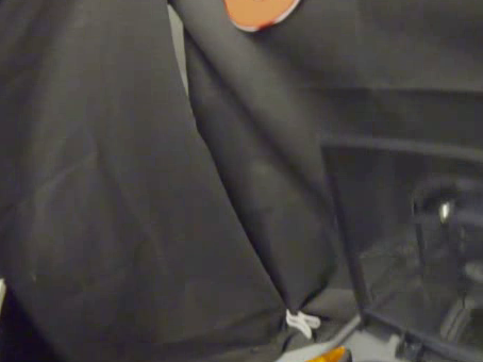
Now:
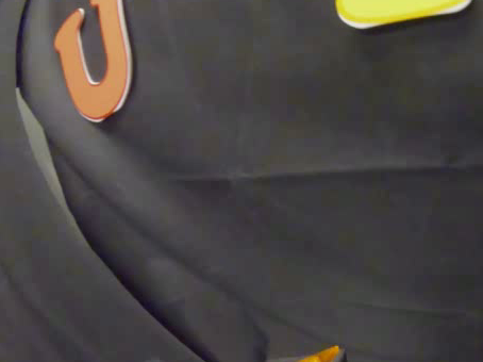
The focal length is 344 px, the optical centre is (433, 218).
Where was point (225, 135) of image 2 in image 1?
[380, 52]
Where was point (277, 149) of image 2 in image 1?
[426, 68]
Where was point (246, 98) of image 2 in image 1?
[409, 25]
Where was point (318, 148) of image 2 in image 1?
[463, 72]
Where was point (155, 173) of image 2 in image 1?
[293, 80]
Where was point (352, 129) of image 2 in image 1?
out of view
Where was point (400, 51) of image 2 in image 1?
out of view
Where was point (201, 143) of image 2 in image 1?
[354, 56]
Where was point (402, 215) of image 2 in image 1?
out of view
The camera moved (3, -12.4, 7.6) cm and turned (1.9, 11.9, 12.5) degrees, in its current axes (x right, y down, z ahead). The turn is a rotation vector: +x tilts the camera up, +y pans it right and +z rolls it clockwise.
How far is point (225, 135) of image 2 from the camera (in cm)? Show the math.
In image 1: (380, 52)
Lens distortion: too large to triangulate
Estimated depth ≈ 37.1 cm
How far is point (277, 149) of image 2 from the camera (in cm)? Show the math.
In image 1: (426, 68)
Lens distortion: too large to triangulate
Estimated depth ≈ 37.5 cm
